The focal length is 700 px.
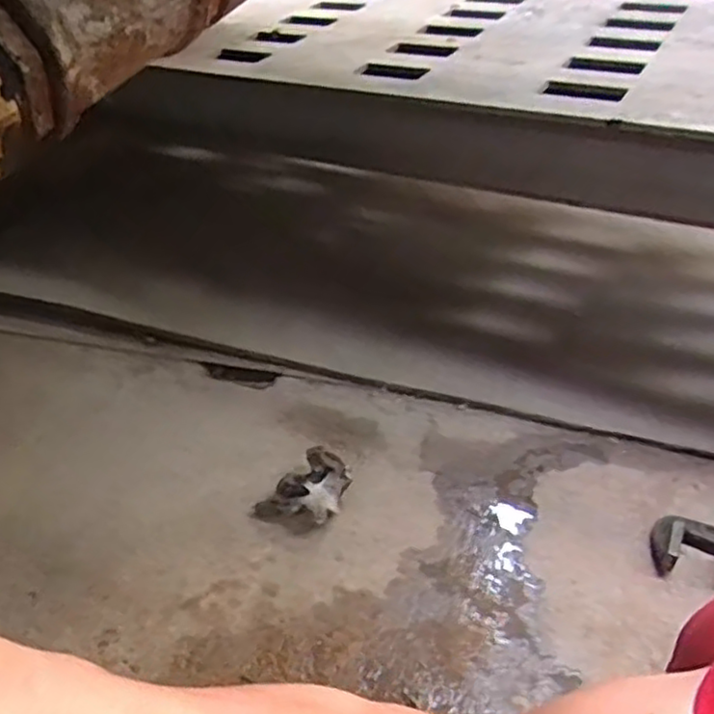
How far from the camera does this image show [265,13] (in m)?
1.341

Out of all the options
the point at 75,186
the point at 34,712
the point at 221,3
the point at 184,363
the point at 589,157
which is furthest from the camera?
the point at 75,186

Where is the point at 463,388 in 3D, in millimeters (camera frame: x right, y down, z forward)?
(162, 48, 1062)

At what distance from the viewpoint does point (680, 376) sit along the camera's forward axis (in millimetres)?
1078

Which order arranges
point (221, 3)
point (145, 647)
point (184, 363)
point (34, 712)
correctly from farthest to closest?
point (184, 363), point (145, 647), point (221, 3), point (34, 712)

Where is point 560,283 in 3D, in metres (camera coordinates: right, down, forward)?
(0.364, -0.131, 1.253)

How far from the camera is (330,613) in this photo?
79.5 cm

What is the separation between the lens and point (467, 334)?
1145mm

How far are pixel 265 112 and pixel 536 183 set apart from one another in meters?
0.520

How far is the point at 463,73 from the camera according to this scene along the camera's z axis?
105.5cm

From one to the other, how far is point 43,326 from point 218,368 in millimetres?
306

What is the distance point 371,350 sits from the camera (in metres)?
1.161

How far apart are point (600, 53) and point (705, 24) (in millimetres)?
225

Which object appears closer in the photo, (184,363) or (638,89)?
(638,89)

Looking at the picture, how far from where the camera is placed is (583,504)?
92.0 cm

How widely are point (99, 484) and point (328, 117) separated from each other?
66.3cm

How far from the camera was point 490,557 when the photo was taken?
845mm

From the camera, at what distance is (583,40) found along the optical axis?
1096mm

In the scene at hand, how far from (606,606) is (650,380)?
40.0 centimetres

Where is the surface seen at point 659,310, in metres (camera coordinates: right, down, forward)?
(0.519, -0.079, 1.199)

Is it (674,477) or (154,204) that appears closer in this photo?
(674,477)

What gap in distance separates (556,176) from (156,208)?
0.774m

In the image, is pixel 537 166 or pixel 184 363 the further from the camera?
pixel 184 363
